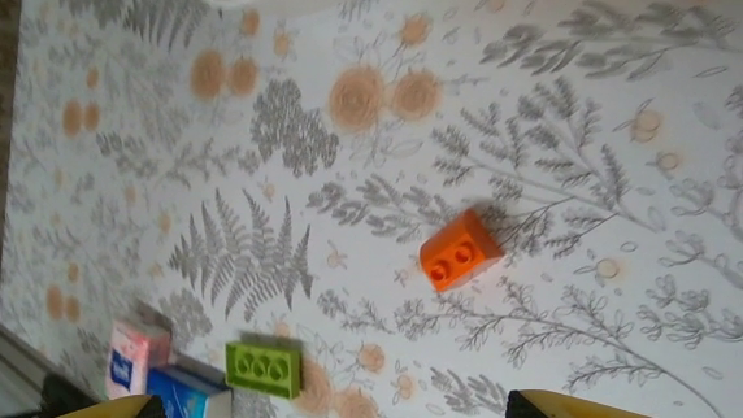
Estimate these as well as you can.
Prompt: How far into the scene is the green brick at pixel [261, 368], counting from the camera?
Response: ~36.1 centimetres

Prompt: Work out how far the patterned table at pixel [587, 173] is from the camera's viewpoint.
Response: ~24.3 centimetres

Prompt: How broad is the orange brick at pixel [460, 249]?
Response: ~4.3 centimetres

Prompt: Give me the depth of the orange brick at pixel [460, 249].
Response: ~24.8 centimetres

